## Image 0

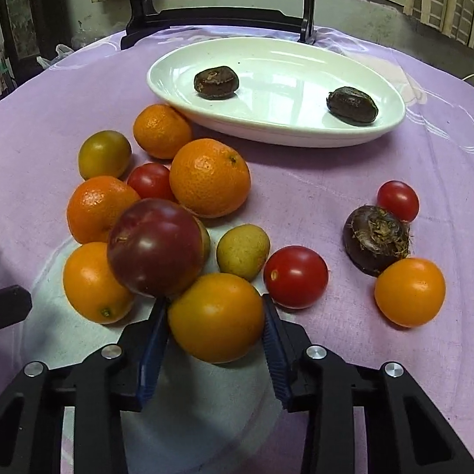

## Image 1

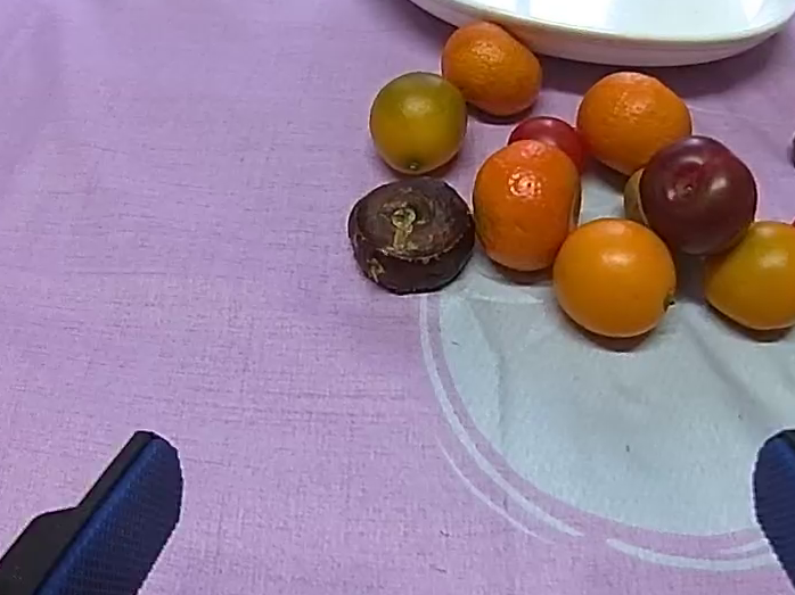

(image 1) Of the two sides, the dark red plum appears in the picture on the right.
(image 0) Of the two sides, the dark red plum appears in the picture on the left.
